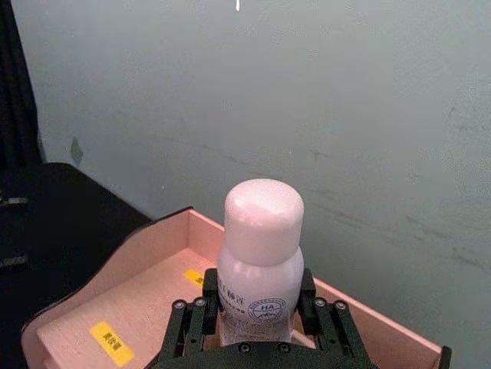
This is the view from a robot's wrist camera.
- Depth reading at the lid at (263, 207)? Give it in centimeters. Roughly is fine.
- About 12 centimetres.
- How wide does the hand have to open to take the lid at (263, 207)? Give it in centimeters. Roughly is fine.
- About 3 centimetres.
